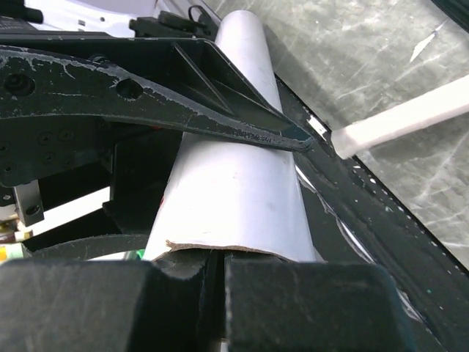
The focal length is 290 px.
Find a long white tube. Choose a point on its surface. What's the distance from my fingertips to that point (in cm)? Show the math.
Where the fingertips would meet: at (230, 210), depth ≈ 14.9 cm
Long white tube: at (445, 103), depth ≈ 21.3 cm
Forward = object depth − fingertip depth = 21.3 − 14.9 = 6.4 cm
Right of the fingertips ≈ 15.9 cm
Down from the fingertips ≈ -7.2 cm
Distance = √(forward² + right² + down²) = √(6.4² + 15.9² + (-7.2)²) = 18.6 cm
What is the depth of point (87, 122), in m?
0.129
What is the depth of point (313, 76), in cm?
35.2
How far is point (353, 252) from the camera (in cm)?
32.3
